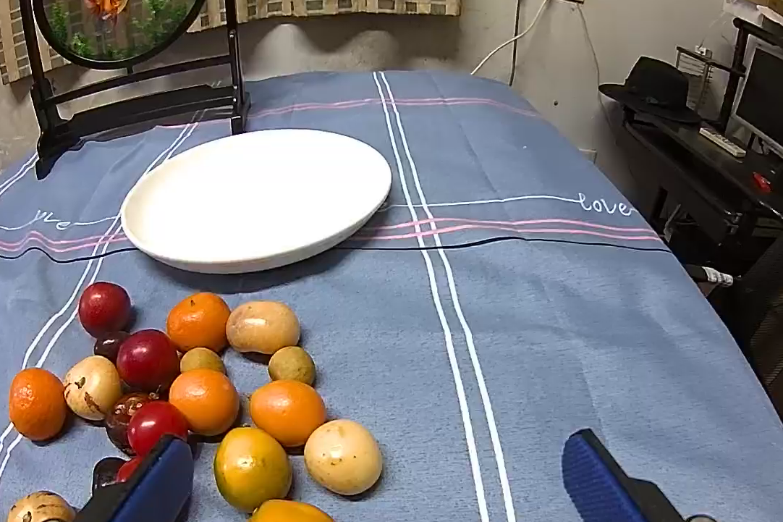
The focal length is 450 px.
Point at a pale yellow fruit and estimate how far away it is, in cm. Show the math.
Position in the image: (342, 455)
Opposite edges: (308, 471), (377, 445)
Apparent size = sqrt((377 - 308)^2 + (471 - 445)^2) = 74 px
Real size: about 3.5 cm
Depth = focal length * real size / apparent size = 450 * 3.5 / 74 = 21.3 cm
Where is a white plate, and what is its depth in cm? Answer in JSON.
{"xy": [258, 200], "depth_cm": 41.5}
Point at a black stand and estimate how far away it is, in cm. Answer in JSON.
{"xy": [61, 135], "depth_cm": 55.7}
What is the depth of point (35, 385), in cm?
20.7
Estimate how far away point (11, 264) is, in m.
0.343
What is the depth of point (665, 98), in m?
0.940
